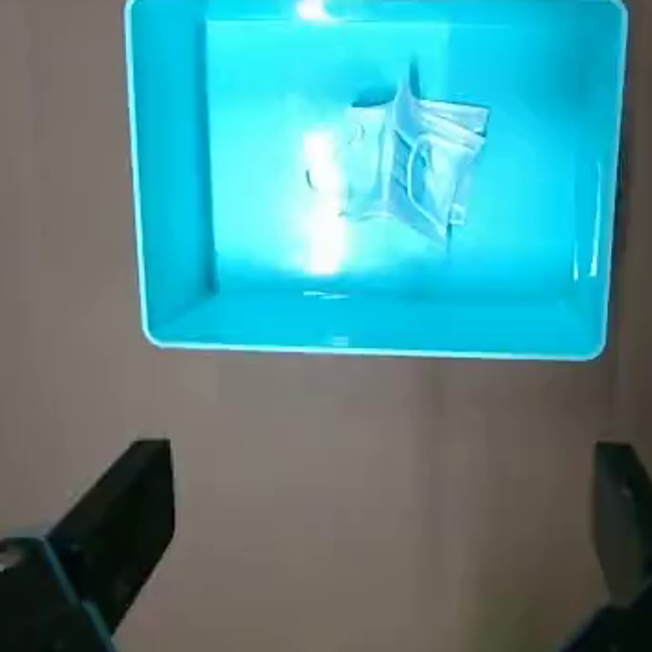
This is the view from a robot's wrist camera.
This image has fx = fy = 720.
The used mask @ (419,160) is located forty-two centimetres from the end effector's fingertips.
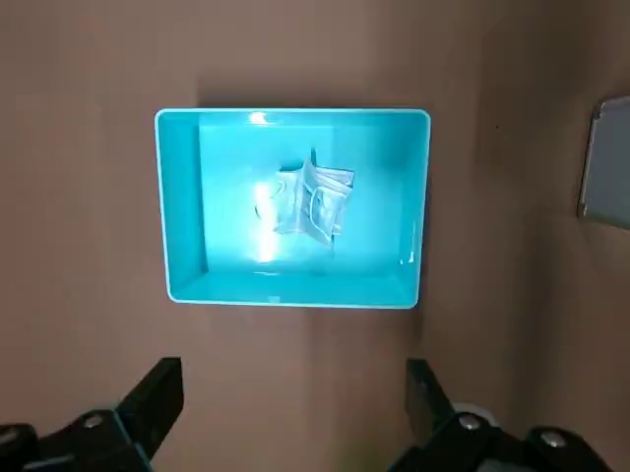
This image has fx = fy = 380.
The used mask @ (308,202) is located forty-one centimetres from the end effector's fingertips.
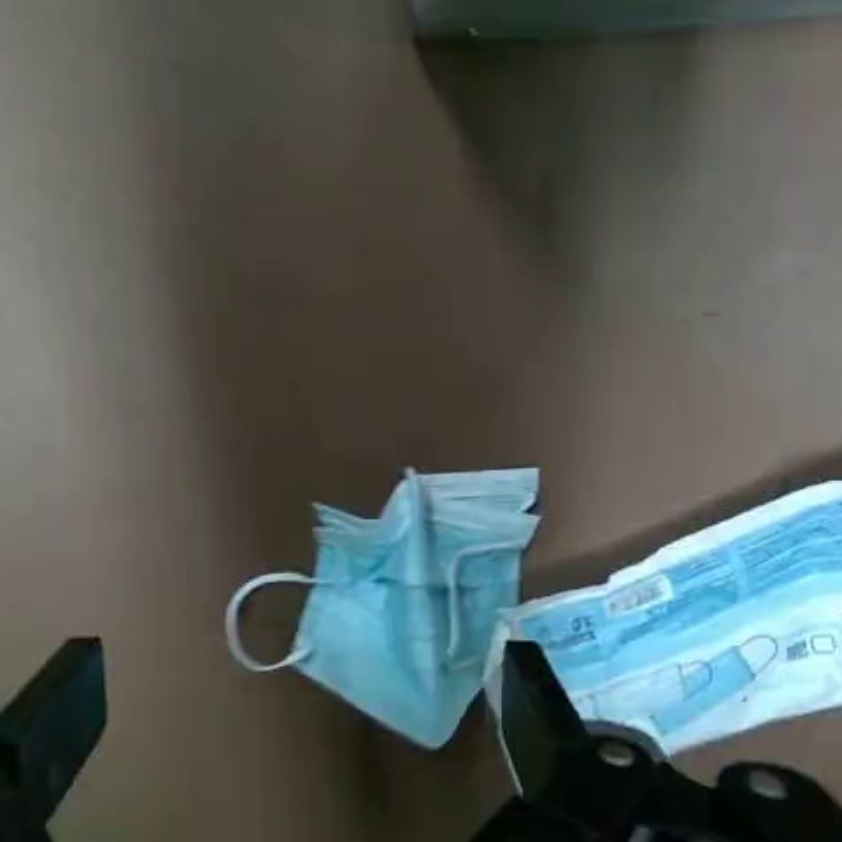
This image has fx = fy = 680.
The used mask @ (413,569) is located fourteen centimetres from the end effector's fingertips.
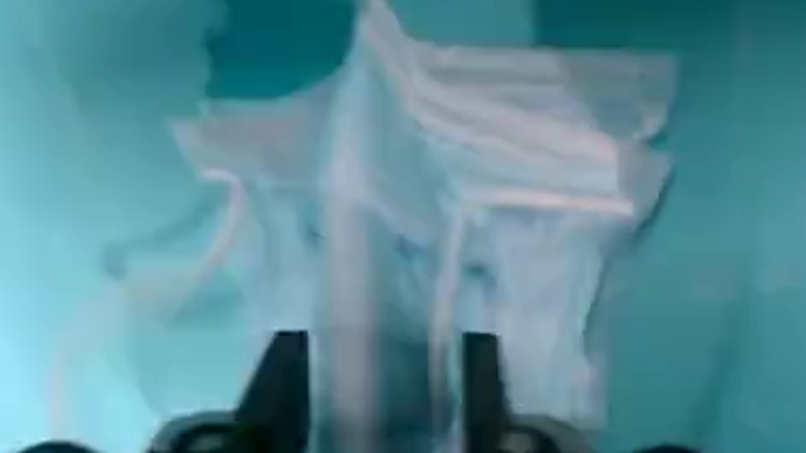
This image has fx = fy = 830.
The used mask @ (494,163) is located five centimetres from the end effector's fingertips.
